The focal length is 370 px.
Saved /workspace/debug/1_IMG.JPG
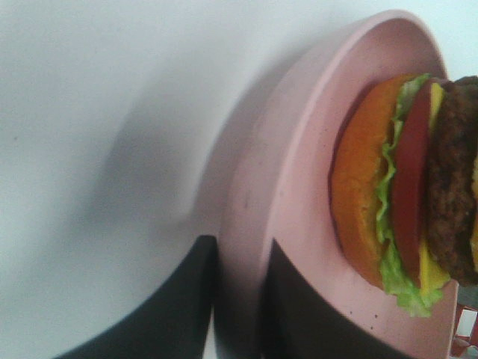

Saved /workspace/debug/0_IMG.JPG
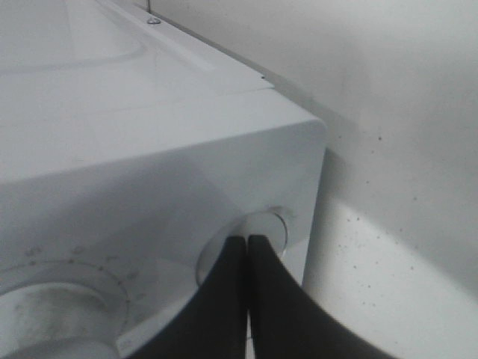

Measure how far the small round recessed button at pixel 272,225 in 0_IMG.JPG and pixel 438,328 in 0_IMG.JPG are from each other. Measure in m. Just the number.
0.057
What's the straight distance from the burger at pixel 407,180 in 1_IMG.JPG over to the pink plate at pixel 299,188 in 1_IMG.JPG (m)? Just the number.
0.039
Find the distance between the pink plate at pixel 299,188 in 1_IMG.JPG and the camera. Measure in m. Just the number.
0.148
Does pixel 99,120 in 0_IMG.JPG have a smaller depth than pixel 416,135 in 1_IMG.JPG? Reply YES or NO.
YES.
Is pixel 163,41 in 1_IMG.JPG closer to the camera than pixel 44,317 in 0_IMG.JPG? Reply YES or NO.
NO.
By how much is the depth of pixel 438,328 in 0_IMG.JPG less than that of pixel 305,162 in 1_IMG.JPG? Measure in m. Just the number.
0.037
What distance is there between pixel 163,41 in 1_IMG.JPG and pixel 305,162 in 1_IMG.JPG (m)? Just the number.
0.070
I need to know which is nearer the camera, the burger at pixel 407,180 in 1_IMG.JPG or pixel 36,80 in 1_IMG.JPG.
pixel 36,80 in 1_IMG.JPG
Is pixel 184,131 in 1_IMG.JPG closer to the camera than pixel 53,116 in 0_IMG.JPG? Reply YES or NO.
NO.
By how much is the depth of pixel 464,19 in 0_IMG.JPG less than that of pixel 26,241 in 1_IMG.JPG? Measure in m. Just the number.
0.020
